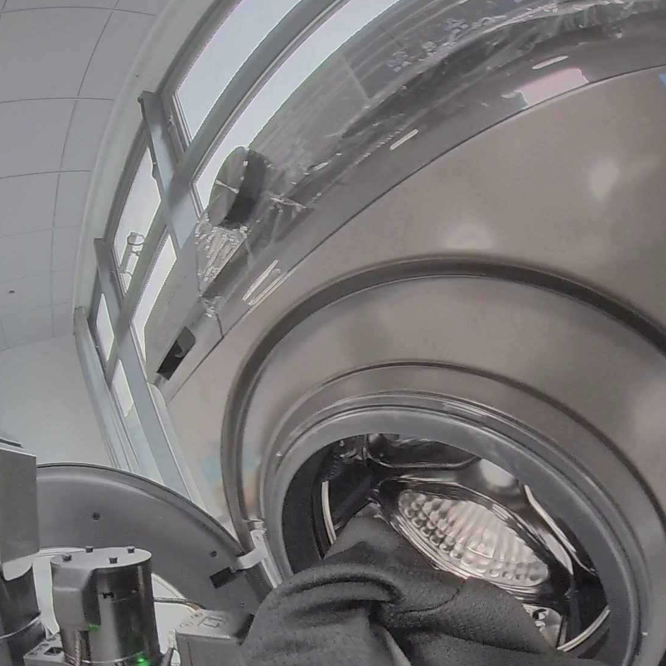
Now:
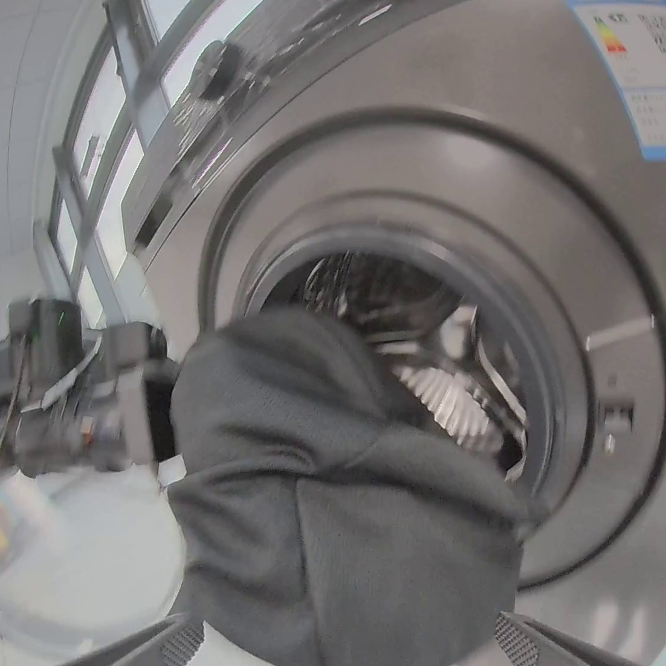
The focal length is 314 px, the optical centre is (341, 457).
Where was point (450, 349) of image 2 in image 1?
[492, 480]
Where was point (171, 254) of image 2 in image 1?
[194, 394]
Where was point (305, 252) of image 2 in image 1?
[345, 428]
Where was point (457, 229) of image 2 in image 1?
[543, 425]
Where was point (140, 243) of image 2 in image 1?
[162, 374]
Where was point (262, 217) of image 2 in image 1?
[293, 377]
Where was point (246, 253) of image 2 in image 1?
[274, 413]
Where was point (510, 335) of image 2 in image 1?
[600, 552]
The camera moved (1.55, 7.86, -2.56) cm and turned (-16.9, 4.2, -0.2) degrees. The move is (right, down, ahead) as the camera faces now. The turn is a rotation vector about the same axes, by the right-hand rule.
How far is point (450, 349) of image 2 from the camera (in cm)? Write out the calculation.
Match in image 1: (492, 480)
Lens distortion: too large to triangulate
Depth ≈ 47.2 cm
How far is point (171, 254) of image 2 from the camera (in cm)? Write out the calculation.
Match in image 1: (194, 394)
Lens distortion: too large to triangulate
Depth ≈ 29.1 cm
